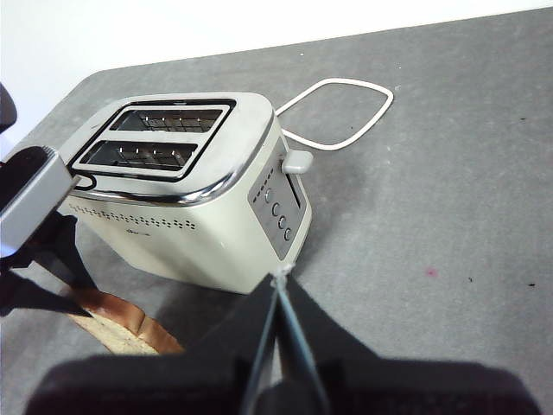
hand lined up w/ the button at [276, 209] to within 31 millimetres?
No.

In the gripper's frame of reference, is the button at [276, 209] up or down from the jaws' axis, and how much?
Down: 71 millimetres.

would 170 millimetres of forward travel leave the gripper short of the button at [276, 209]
Yes.

